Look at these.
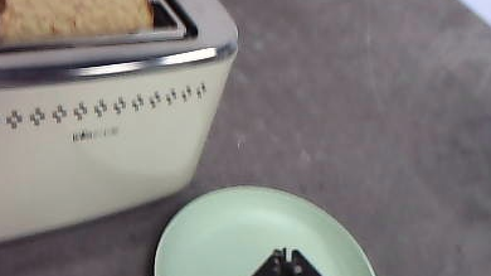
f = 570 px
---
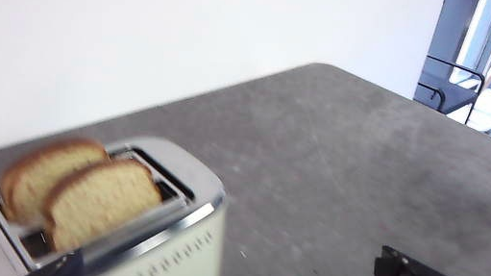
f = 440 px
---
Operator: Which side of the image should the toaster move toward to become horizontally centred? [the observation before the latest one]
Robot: right
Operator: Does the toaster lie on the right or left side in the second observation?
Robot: left
